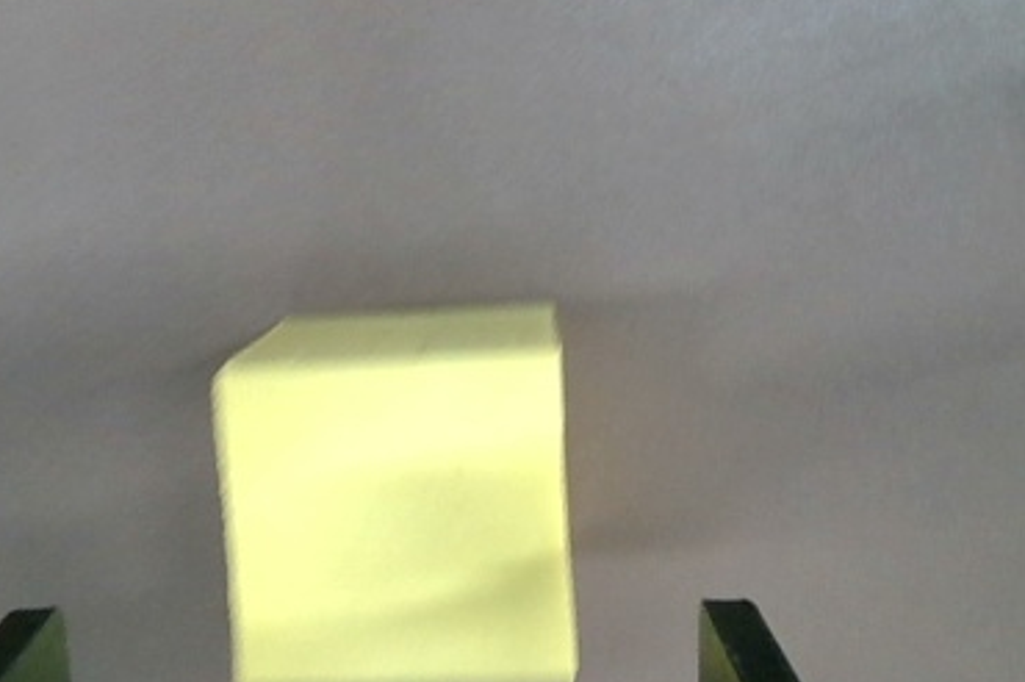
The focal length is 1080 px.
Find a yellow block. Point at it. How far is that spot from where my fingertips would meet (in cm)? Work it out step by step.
Where the fingertips would meet: pixel (384, 622), depth ≈ 16.4 cm
Yellow block: pixel (389, 447), depth ≈ 19.0 cm
Ahead = object depth - fingertip depth = 19.0 - 16.4 = 2.6 cm
Right of the fingertips ≈ -0.1 cm
Down from the fingertips ≈ -2.2 cm
Straight-line distance = √(ahead² + right² + down²) = √(2.6² + (-0.1)² + (-2.2)²) = 3.4 cm
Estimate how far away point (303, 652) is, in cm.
19.5
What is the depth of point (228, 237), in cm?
24.9
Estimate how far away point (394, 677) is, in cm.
19.5
